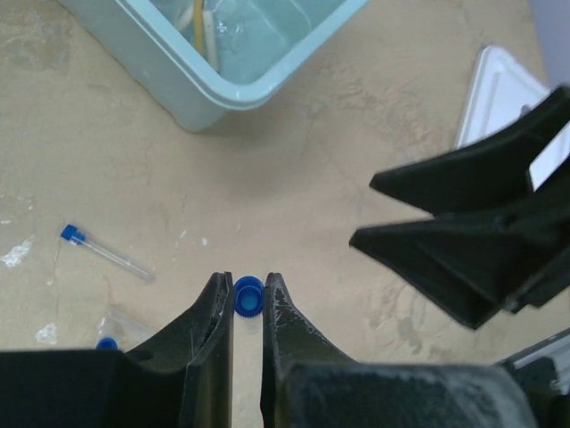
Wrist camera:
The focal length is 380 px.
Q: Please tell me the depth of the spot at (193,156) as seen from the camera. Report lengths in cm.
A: ~37.6 centimeters
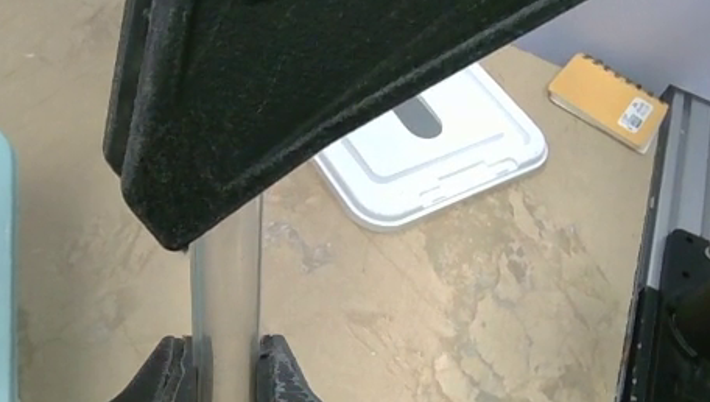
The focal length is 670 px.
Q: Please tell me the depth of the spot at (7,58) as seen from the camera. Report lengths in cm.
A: ~56.7 centimeters
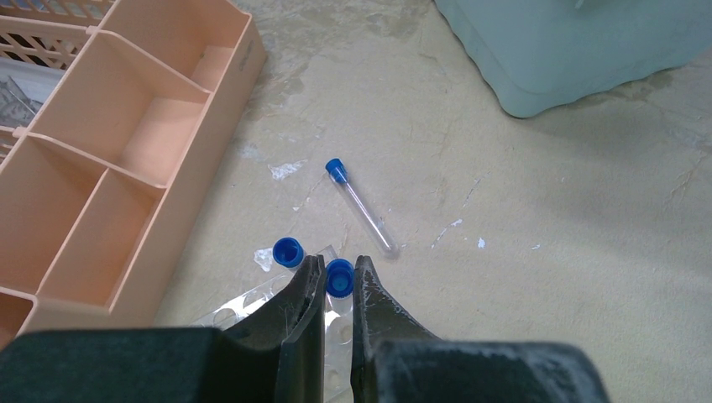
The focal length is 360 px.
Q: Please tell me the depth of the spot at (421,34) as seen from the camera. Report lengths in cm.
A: ~33.1 centimeters
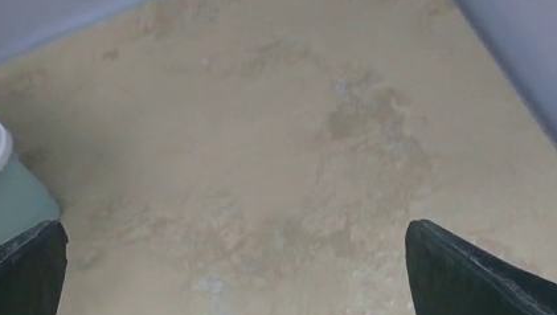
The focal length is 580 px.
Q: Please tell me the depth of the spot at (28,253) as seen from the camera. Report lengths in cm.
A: ~11.9 centimeters
